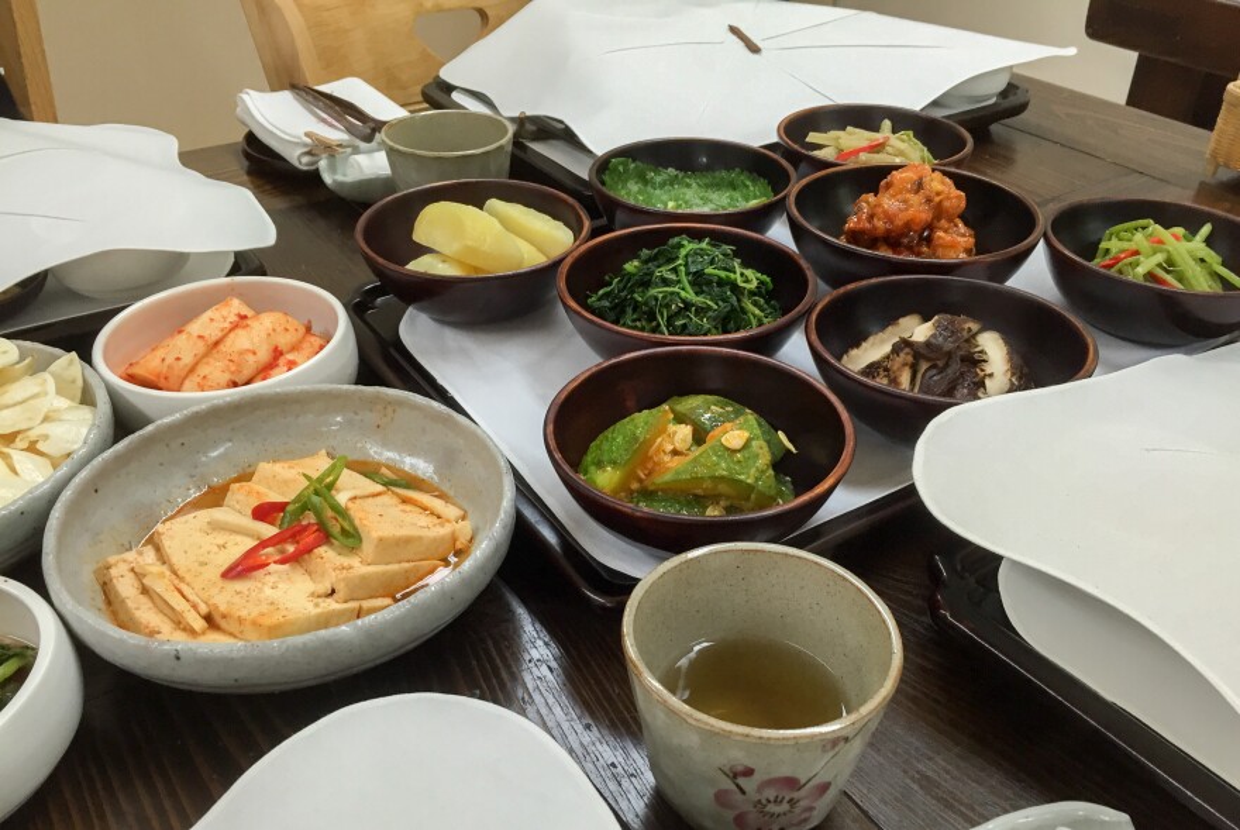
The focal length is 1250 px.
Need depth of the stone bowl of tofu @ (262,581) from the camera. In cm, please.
Estimated at 40.2 centimeters.
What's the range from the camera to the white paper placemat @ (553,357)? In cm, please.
55.5 centimeters.
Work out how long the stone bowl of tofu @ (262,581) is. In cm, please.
I'd guess 15.9 centimeters.
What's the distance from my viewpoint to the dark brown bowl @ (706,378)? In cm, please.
The depth is 48.8 centimeters.
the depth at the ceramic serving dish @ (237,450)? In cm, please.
About 46.9 centimeters from the camera.
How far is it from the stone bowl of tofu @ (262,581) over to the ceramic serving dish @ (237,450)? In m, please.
I'd say 0.083 meters.
